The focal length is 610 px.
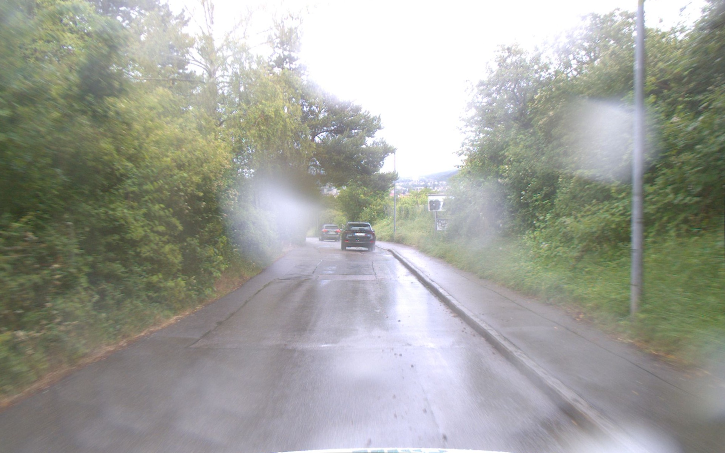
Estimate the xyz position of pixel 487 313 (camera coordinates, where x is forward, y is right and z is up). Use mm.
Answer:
(9321, 1818, -1316)

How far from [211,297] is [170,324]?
9.50 feet

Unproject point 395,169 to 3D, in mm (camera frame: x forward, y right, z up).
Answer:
(43037, 1938, 3602)

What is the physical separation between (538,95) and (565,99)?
193 centimetres

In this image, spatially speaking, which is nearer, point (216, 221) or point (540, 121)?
point (216, 221)

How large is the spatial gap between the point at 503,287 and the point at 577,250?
1803mm

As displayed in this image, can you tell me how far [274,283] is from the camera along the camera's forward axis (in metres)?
15.6

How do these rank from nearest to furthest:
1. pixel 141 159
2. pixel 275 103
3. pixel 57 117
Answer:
pixel 57 117, pixel 141 159, pixel 275 103

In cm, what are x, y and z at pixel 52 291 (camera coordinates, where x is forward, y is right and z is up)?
(672, -348, -72)

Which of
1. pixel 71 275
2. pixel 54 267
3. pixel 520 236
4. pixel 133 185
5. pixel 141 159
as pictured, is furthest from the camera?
pixel 520 236

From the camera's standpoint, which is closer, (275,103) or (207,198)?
(207,198)

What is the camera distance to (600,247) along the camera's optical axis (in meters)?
10.7

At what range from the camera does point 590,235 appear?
10.1m

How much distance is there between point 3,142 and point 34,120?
2.04 feet

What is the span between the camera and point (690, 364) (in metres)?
5.74

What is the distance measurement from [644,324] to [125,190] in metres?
6.93

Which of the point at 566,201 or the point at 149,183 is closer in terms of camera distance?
the point at 149,183

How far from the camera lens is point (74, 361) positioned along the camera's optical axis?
21.0ft

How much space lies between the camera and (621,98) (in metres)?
13.1

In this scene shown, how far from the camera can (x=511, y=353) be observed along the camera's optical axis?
6.95 metres

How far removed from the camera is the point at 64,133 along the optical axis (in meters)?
6.45

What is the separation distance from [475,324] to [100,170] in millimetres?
5729

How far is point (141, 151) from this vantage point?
29.7ft
